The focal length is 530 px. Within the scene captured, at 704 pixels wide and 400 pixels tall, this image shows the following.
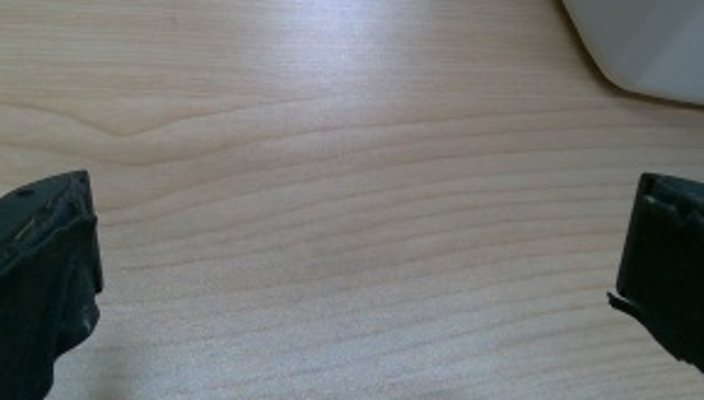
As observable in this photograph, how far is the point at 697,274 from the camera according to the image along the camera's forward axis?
0.079 m

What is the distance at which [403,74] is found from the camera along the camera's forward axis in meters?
0.180

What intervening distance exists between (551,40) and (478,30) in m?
0.031

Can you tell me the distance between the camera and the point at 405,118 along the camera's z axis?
0.167 meters

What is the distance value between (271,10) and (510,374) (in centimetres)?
13.9

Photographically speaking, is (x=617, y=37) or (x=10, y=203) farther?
(x=617, y=37)

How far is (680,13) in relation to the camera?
6.67 inches

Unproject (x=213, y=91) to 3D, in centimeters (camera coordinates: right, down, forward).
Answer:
(-4.2, -3.3, 15.6)

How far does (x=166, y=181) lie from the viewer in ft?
0.436

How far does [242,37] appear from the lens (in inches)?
6.83

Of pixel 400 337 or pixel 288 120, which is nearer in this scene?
pixel 400 337

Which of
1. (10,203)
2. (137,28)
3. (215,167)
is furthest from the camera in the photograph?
(137,28)

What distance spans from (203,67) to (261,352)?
92mm

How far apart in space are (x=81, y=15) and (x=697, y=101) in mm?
215

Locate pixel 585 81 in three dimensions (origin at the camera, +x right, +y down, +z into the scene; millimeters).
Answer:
(86, -44, 201)

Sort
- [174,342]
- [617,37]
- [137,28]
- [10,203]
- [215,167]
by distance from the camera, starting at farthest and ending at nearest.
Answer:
[617,37]
[137,28]
[215,167]
[174,342]
[10,203]

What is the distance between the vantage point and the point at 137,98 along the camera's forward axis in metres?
0.147

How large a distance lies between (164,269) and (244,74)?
0.071m

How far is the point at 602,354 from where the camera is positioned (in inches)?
5.26

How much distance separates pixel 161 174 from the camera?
0.134 m

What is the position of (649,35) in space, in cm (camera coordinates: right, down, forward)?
(9.7, -5.4, 17.9)

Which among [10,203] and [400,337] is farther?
[400,337]
